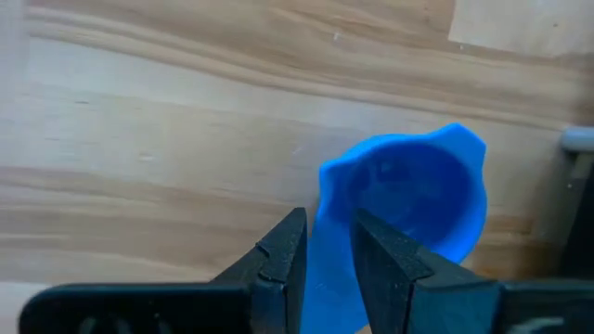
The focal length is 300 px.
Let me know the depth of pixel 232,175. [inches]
The camera is 5.5 inches from pixel 232,175.
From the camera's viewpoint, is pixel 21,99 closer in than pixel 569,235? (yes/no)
yes
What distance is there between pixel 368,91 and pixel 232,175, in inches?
2.9 inches
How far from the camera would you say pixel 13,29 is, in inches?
It's 4.7 inches away.
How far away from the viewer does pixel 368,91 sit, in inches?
Its depth is about 5.4 inches.
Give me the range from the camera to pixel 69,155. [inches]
The depth is 5.1 inches.
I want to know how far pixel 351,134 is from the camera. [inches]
5.5 inches from the camera.
